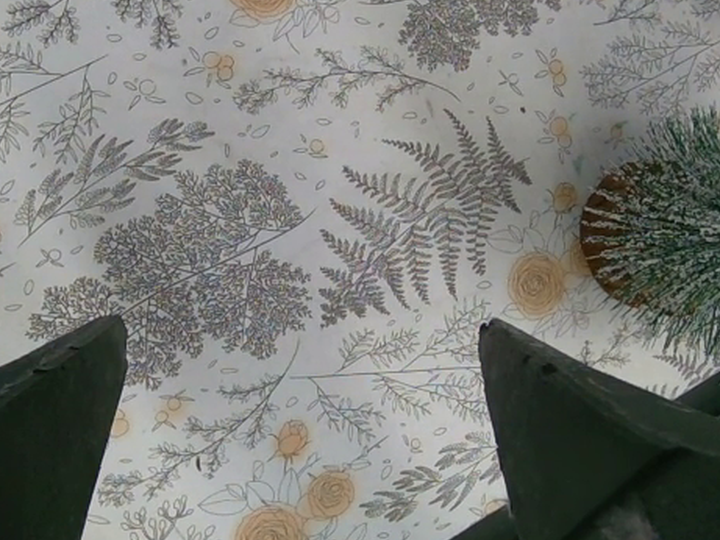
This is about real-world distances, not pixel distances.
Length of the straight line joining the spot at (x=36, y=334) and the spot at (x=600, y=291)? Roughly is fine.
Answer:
Straight line: 33cm.
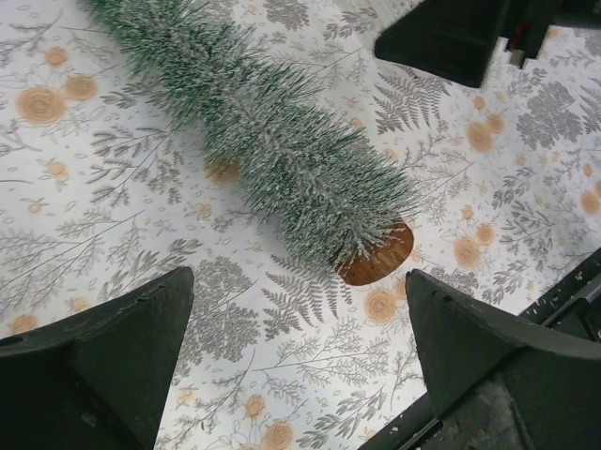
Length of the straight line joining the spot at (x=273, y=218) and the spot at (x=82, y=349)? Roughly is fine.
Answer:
Straight line: 33cm.
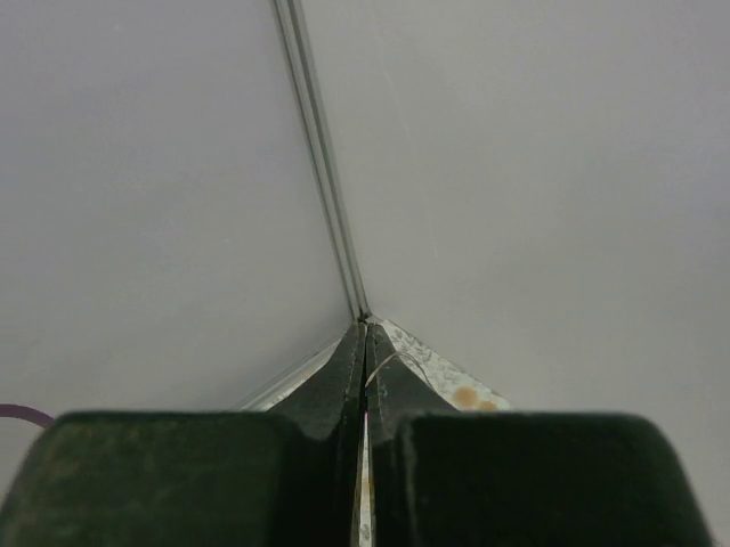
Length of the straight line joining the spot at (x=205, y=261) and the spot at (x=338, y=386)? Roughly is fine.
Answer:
Straight line: 65cm.
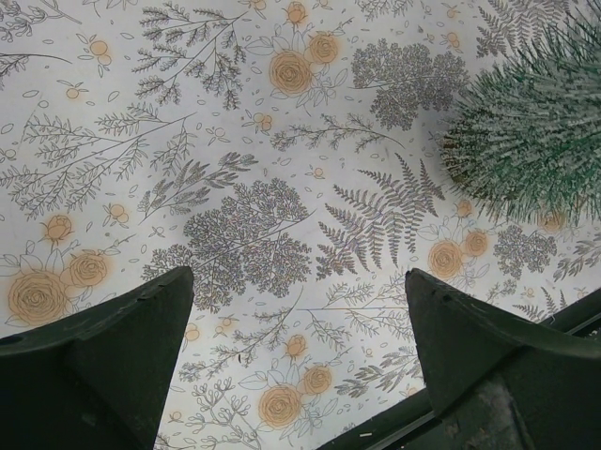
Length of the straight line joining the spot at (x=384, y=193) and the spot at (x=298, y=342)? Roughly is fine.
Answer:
Straight line: 16cm.
